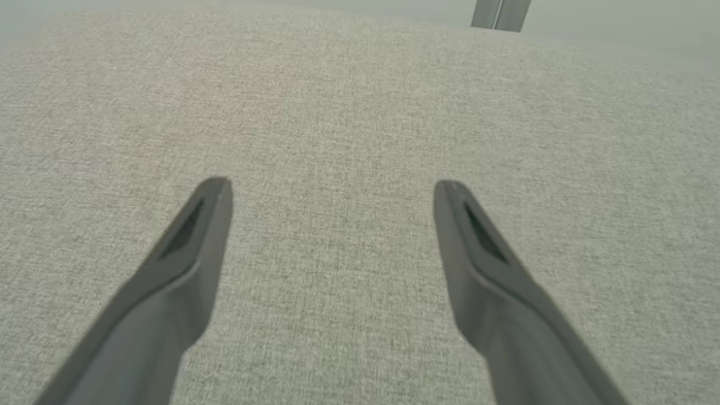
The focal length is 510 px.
**Question:** I need the actual distance from pixel column 613, row 10 to pixel column 518, row 76, not the on-screen one. (Unit: centimeters) Just the number.
**Answer:** 46.3

**Question:** Could you tell me how far apart pixel column 542, row 225 and pixel column 677, row 307 really are (centimeters)? Just the number.
**Answer:** 5.9

**Question:** Could you estimate how far pixel column 653, row 237 is from the camera (centimeters)? Just the number.
**Answer:** 23.7

